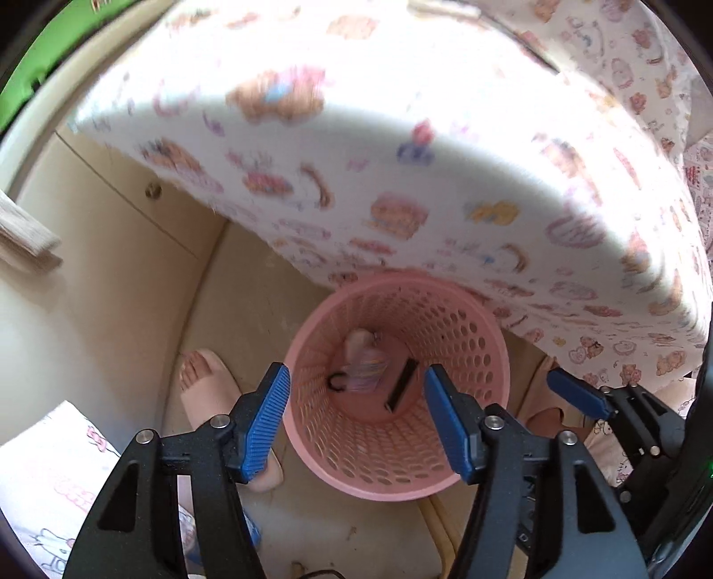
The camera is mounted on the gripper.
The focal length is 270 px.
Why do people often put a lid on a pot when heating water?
A lid keeps the heat in, so the water boils sooner.
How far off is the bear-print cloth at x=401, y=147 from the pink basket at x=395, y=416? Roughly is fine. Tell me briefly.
About 452 mm apart.
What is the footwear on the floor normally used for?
Protecting and cushioning the feet
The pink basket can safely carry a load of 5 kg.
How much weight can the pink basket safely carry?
The pink basket can safely carry 5 kg.
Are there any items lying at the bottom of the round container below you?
Yes, a few small items are lying at the bottom of it.
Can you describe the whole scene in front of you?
I'm looking down at a pink perforated basket on a beige floor, with a few small items inside it. Above it is a surface covered in white fabric printed with colourful cartoon pictures. My dark gripper with blue pads is in the foreground, and someone's foot in a slipper is visible to the left.
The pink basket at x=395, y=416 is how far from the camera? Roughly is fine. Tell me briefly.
Looks like 440 mm.
